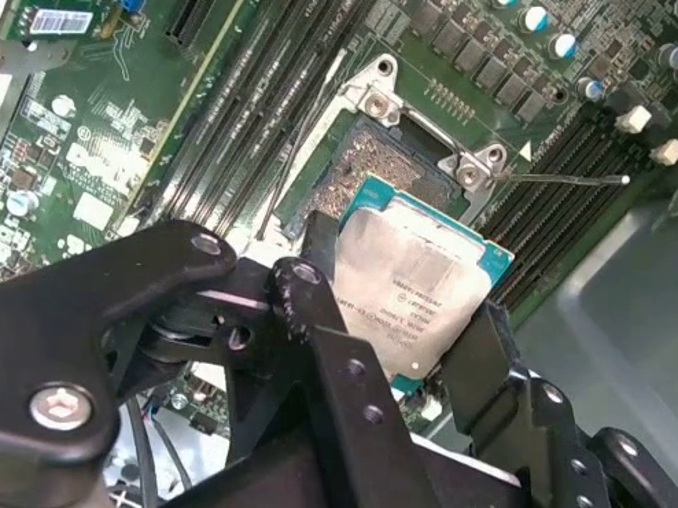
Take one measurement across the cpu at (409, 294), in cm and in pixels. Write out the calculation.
True size ≈ 4.2 cm
Edges: (335, 250), (464, 327)
Size in pixels = √((464 - 335)² + (327 - 250)²) = 150 px
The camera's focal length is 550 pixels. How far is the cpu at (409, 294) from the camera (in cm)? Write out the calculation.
Depth = focal length · true size / size in pixels = 550 · 4.2 / 150 = 15.4 cm
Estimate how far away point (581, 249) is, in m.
0.242
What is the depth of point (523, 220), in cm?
23.4
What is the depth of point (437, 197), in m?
0.227
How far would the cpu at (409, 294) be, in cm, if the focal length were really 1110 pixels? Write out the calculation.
Depth = focal length · true size / size in pixels = 1110 · 4.2 / 150 = 31.1 cm
